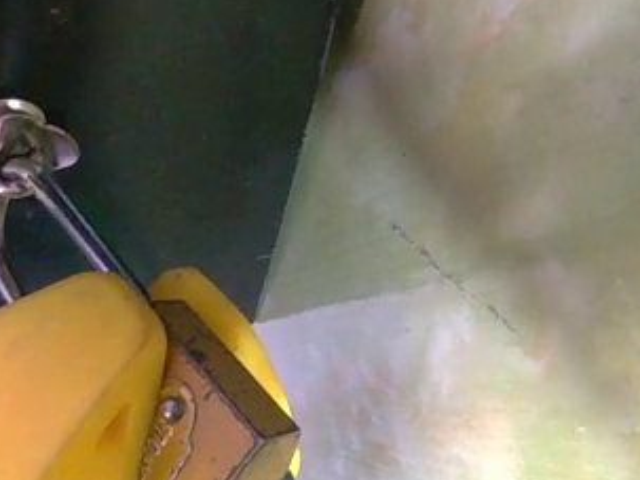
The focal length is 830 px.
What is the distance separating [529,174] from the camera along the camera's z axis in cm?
11.1

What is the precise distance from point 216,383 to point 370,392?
0.083 m

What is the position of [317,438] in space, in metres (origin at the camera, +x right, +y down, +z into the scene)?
(-0.001, 0.052, 0.216)

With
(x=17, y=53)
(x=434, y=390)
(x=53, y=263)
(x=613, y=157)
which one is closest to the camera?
(x=613, y=157)

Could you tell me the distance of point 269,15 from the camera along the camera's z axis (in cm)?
13.2

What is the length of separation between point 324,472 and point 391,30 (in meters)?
0.124

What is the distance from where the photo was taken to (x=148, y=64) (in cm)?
13.0

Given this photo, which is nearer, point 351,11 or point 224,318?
point 224,318

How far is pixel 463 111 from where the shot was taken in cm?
12.2

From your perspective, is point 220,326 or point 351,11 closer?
point 220,326

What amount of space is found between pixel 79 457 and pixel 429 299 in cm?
7.0

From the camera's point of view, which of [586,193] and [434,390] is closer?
[586,193]

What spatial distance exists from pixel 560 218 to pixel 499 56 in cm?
2.4

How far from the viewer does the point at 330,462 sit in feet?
0.684

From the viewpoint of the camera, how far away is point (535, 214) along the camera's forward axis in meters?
0.111

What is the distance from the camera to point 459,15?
0.119m

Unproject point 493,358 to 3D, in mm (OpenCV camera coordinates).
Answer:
(27, 18, 127)

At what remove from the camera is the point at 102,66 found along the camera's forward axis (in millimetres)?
126

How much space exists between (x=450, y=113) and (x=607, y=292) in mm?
39

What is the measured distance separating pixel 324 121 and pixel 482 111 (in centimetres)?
5.9

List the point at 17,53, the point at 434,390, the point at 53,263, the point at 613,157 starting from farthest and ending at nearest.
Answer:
1. the point at 53,263
2. the point at 434,390
3. the point at 17,53
4. the point at 613,157

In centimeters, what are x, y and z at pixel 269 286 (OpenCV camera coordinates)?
(-1.4, 1.3, 22.9)

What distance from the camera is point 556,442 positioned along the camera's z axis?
0.115m
